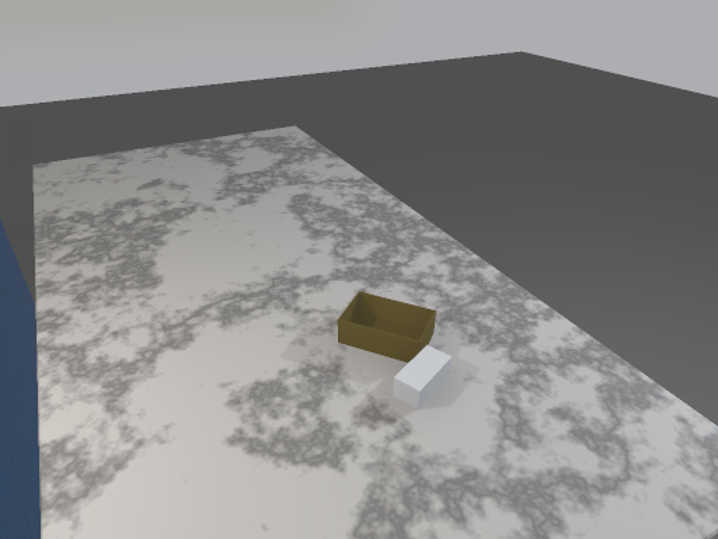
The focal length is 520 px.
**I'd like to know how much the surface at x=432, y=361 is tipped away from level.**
0 degrees

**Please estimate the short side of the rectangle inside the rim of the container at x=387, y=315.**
0.067 m

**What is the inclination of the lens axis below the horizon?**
32 degrees

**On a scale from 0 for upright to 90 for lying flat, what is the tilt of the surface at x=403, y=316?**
1 degree

